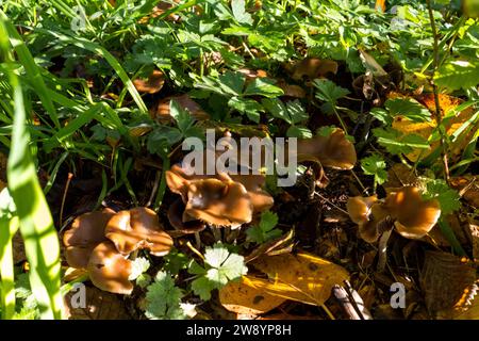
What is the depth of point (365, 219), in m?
0.582
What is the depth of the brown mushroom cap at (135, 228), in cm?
58.2
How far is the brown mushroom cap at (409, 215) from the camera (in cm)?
57.3
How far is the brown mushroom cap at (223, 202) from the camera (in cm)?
57.8
